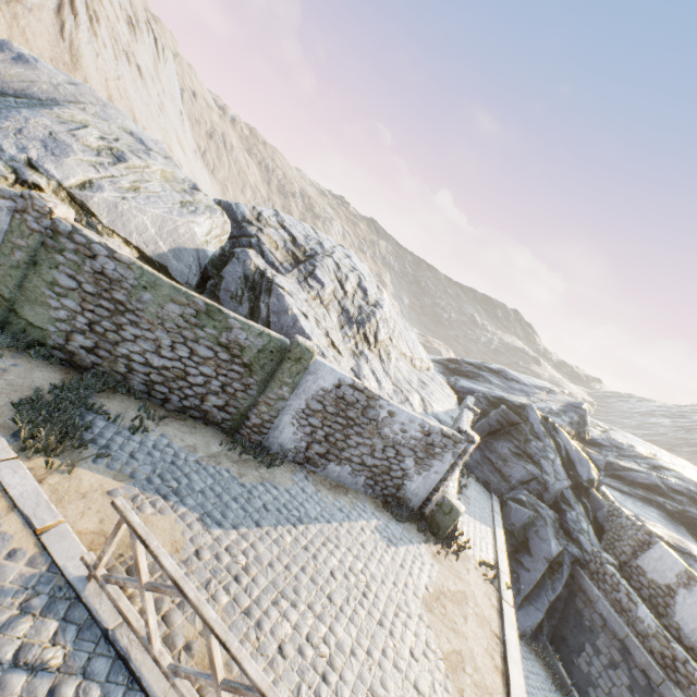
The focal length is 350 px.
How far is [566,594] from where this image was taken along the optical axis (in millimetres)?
15195

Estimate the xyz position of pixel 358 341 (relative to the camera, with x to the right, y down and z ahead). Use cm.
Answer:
(48, -33, 1633)

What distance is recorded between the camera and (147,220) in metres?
9.96

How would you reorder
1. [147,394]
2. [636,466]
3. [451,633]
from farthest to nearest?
[636,466] → [147,394] → [451,633]

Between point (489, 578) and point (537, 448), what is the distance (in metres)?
9.70

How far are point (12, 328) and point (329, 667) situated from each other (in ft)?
30.7

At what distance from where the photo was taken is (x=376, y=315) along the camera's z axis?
18359 millimetres

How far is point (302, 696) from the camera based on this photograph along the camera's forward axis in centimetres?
495

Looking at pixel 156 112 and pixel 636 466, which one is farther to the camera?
pixel 156 112

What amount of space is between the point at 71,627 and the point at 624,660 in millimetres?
17280

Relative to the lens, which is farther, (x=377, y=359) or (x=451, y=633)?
(x=377, y=359)

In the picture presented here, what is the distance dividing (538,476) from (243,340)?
15.9 meters

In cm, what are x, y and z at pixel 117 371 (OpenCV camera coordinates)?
(-561, 57, 845)

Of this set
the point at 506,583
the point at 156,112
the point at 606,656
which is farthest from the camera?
the point at 156,112

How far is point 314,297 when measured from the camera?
15.4 m

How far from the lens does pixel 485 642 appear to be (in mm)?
8000

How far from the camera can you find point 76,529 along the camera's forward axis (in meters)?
5.19

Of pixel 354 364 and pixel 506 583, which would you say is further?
pixel 354 364

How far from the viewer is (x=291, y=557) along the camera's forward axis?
7.00 metres

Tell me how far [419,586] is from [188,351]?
801cm

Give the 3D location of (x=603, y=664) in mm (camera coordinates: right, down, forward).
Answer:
(9315, 11539, 12711)

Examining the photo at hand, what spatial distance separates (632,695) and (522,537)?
17.6ft

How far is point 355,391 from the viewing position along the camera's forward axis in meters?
9.63
